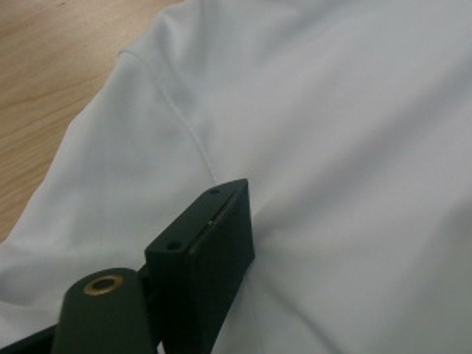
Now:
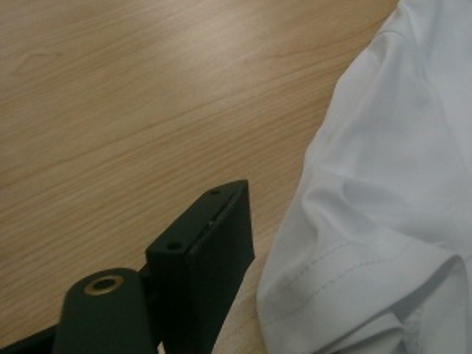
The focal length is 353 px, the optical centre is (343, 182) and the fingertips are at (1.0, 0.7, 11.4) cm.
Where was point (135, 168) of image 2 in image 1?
out of view
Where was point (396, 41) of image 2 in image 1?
[125, 63]
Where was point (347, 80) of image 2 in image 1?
[74, 129]
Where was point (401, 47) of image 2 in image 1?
[134, 70]
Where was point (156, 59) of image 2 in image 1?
out of view
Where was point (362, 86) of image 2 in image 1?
[84, 127]
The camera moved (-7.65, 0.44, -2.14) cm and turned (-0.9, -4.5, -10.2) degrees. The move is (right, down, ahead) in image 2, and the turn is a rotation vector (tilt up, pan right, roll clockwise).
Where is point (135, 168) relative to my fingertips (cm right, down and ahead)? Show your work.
Match in image 1: out of view, so can't triangulate
Depth by eye ≈ 13.6 cm
Right of the camera = (x - centre x) * depth / focal length = (135 - 343) * 13.6 / 353 = -8.0 cm
Down from the camera = (y - centre y) * depth / focal length = (168 - 182) * 13.6 / 353 = -0.5 cm
From the fingertips = (right, down, depth) - fingertips = (-8.0, -0.5, 13.6) - (1.0, 0.7, 11.4) = (-9.0, -1.2, 2.2) cm
Between the fingers? no
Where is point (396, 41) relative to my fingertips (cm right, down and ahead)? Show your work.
Match in image 1: (125, 63)
Lens distortion: small
Without the rotation = (125, 63) rotated by (0.9, 4.5, 10.2) degrees = (184, 29)
Parallax in x = 184 - 396 = -212 px
Pixels from centre = 184 - 343 = -159 px
Depth = (focal length * move right - pixels from centre * move ahead) / parallax = (353 * (-7.65) - (-159) * (-2.14)) / (-212) = (-2700.45 - 340.26) / (-212) = -3040.71 / (-212) = 14.3 cm
Right of the camera = (x - centre x) * depth / focal length = (396 - 343) * 14.3 / 353 = 2.1 cm
Down from the camera = (y - centre y) * depth / focal length = (41 - 182) * 14.3 / 353 = -5.7 cm
From the fingertips = (right, down, depth) - fingertips = (2.1, -5.7, 14.3) - (1.0, 0.7, 11.4) = (1.1, -6.4, 2.9) cm
Between the fingers? no
